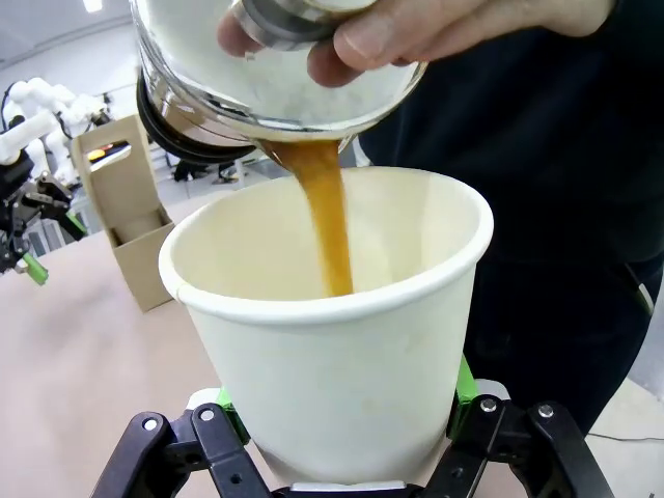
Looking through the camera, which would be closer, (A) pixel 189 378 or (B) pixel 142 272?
(A) pixel 189 378

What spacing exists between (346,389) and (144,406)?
298 mm

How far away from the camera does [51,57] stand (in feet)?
12.749

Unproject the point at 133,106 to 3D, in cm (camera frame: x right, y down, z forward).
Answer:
(-304.2, -232.4, 491.4)

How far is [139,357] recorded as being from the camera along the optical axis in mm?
353

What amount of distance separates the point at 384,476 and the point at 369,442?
0.022 m

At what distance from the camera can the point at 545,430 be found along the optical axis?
0.079 meters

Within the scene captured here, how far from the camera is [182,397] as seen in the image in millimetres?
300

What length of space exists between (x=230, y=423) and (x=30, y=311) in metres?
0.589

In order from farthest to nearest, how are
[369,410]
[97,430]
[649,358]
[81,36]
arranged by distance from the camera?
[81,36]
[649,358]
[97,430]
[369,410]

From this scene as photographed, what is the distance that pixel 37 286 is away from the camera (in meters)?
0.539

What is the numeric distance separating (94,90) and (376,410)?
20.368ft

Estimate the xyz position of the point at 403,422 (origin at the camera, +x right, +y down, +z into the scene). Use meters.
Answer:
(0.017, 0.039, 0.082)

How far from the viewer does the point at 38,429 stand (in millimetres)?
262

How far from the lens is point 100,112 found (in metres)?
1.732

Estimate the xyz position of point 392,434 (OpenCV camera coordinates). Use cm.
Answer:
(1.5, 4.2, 8.3)

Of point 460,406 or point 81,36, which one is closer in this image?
point 460,406

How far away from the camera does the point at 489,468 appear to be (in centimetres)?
20.6

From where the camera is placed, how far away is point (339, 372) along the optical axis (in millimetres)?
69

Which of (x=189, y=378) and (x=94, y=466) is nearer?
(x=94, y=466)

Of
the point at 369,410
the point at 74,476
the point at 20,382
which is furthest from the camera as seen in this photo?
the point at 20,382

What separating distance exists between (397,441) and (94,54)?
6277mm

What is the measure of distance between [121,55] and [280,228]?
616.5 centimetres
